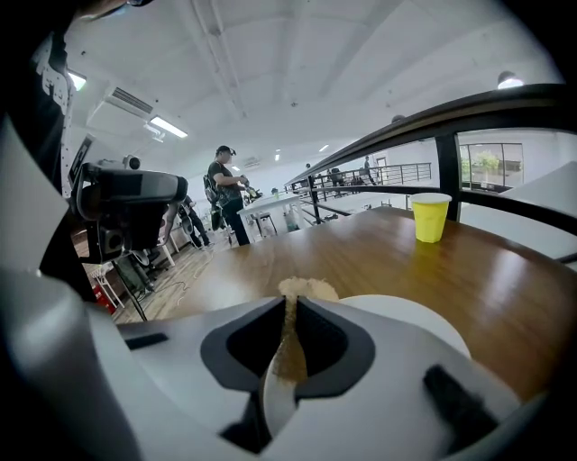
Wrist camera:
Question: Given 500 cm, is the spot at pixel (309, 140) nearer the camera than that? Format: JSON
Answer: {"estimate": true}

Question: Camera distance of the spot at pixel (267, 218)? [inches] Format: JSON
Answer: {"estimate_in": 129.3}

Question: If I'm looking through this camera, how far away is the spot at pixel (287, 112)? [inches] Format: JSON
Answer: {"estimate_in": 122.8}

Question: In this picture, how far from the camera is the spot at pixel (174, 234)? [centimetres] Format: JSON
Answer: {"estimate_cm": 332.8}

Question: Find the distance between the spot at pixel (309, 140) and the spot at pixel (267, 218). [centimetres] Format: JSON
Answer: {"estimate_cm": 273.3}

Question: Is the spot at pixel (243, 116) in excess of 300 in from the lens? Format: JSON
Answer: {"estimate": false}

